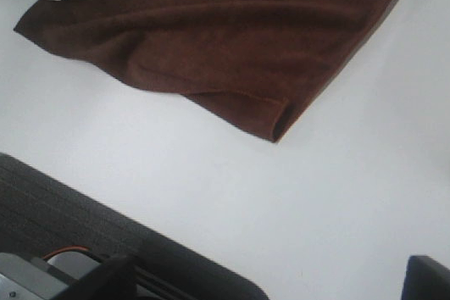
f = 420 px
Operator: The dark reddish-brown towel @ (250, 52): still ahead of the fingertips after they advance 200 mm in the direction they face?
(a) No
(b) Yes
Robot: b
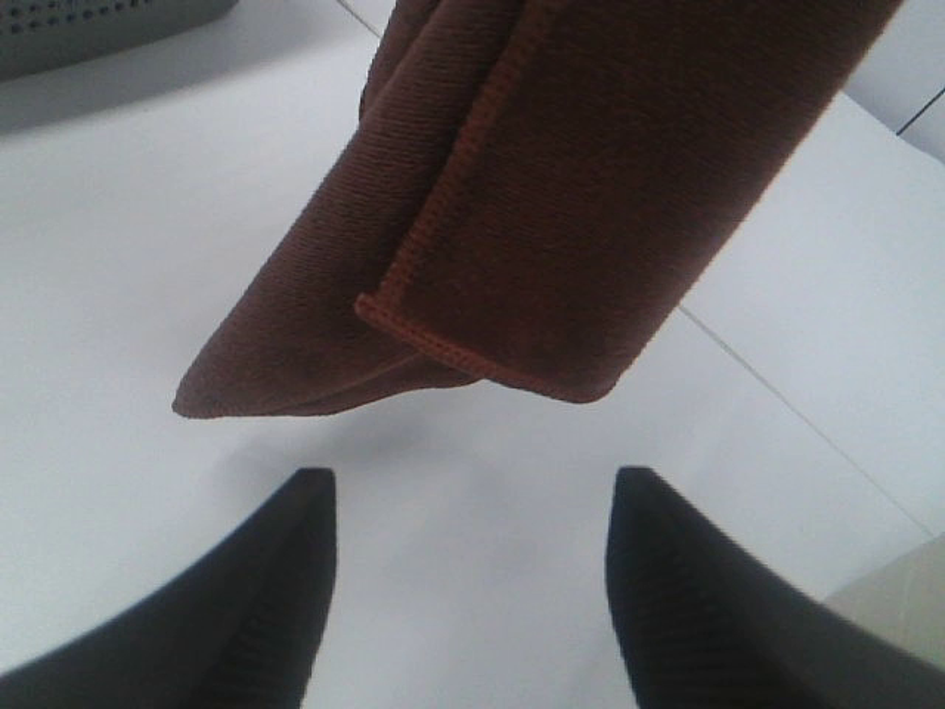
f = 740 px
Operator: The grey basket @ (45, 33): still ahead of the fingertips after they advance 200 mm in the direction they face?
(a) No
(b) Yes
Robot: b
